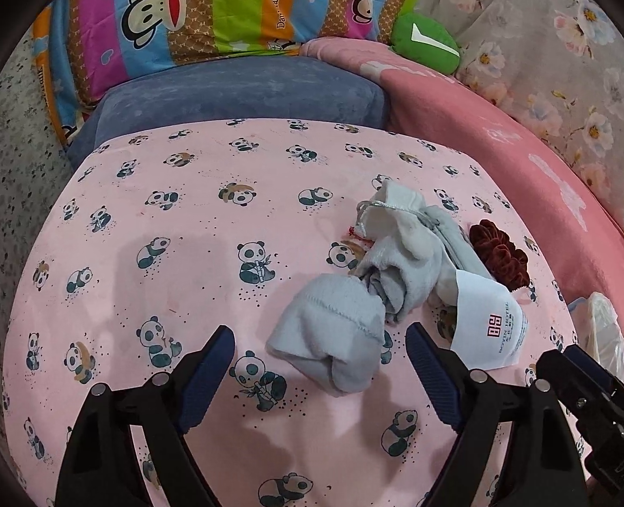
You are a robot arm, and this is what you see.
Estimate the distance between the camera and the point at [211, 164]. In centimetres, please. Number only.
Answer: 23.3
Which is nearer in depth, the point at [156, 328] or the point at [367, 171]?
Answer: point at [156, 328]
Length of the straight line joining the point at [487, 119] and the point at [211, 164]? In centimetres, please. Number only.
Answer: 62.9
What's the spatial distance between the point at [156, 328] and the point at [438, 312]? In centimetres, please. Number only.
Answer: 20.0
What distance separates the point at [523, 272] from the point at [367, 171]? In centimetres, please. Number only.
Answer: 19.9
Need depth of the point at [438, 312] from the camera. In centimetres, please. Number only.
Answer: 17.0
